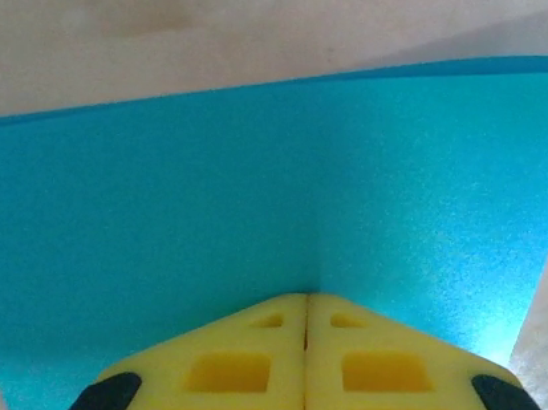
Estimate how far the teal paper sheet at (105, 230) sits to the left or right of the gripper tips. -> 1.1 in to the left
